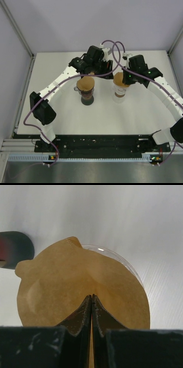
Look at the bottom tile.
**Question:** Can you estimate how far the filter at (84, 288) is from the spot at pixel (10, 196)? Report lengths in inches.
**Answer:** 13.0

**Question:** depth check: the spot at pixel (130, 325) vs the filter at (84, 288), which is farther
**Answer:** filter at (84, 288)

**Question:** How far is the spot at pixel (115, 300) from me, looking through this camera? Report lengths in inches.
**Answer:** 5.4

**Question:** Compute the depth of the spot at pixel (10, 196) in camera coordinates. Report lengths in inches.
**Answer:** 13.8

